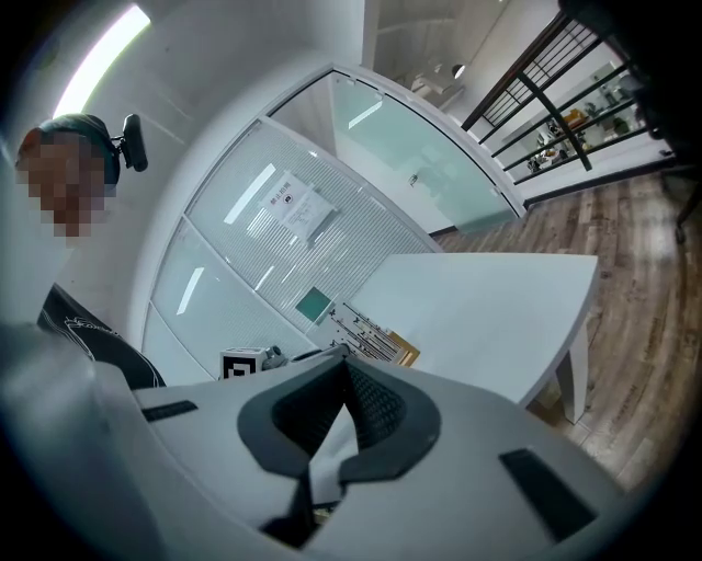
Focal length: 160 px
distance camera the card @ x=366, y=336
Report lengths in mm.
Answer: 267
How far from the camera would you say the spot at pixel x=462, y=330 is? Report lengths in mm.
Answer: 208
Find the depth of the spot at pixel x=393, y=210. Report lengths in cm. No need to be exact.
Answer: 110
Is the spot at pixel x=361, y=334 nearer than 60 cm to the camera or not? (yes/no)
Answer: yes
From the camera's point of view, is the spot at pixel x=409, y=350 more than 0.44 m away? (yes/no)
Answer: no
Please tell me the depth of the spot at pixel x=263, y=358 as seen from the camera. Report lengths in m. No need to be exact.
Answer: 0.22
